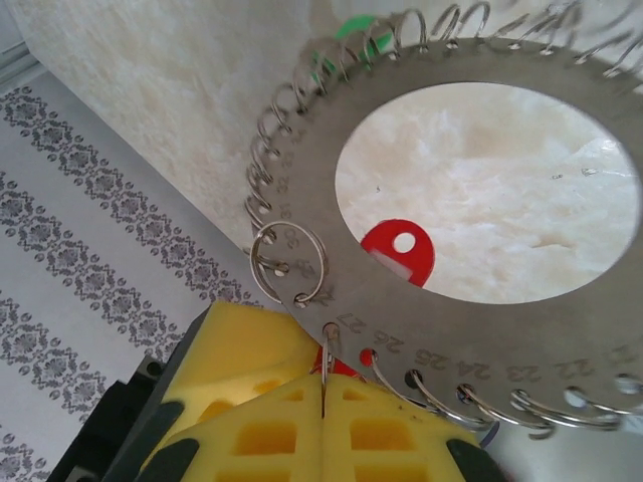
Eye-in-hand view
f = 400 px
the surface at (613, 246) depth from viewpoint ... 8.7 inches
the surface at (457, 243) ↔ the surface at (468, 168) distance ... 3.1 inches
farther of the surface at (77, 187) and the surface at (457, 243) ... The surface at (77, 187)
